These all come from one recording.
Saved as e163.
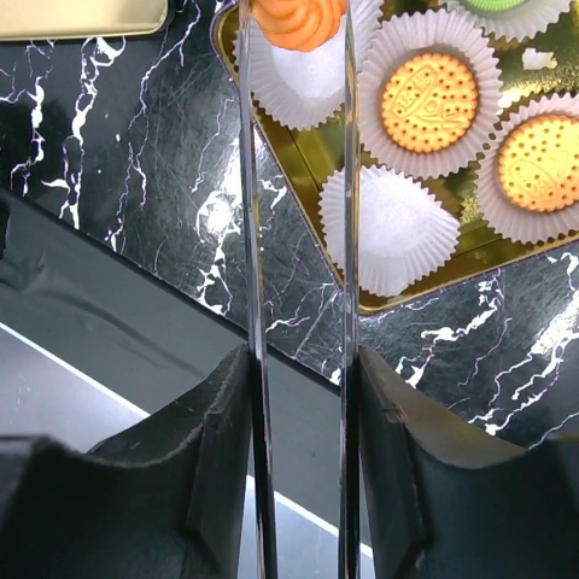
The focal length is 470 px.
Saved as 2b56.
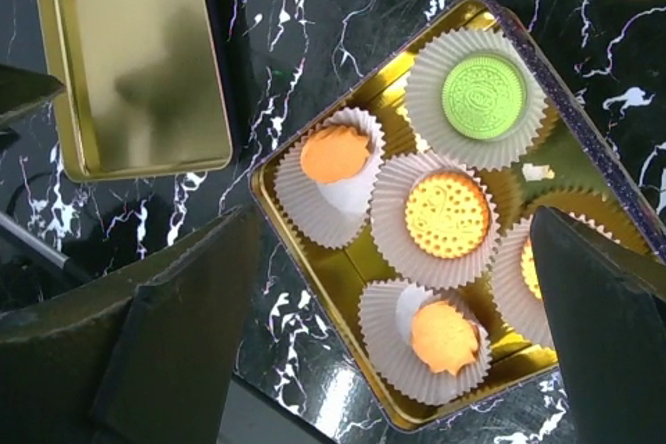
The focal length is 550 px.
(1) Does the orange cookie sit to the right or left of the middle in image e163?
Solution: right
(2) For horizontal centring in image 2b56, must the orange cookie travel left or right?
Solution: left
